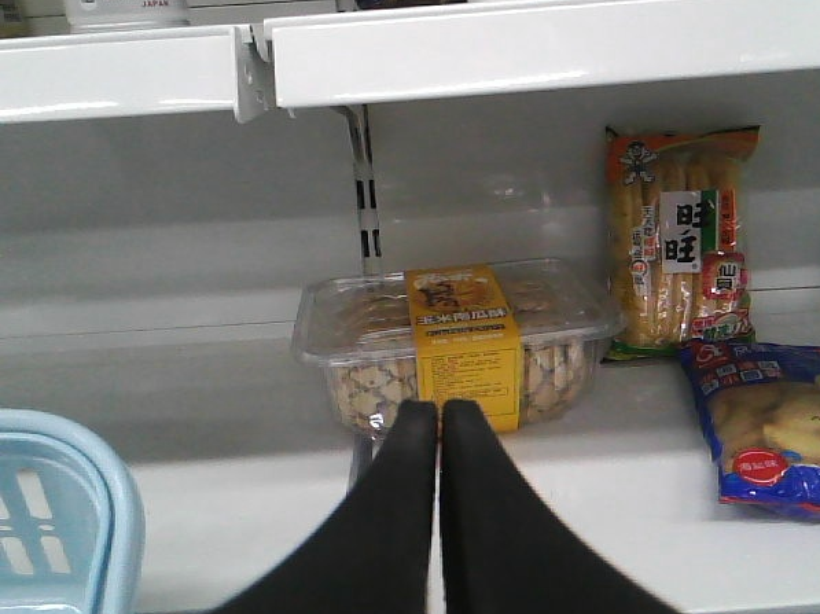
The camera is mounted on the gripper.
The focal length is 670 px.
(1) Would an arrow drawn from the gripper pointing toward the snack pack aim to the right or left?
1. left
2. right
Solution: 2
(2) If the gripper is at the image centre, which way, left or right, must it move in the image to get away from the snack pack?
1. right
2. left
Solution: 2
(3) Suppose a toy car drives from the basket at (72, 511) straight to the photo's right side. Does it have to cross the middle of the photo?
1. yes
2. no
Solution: 1
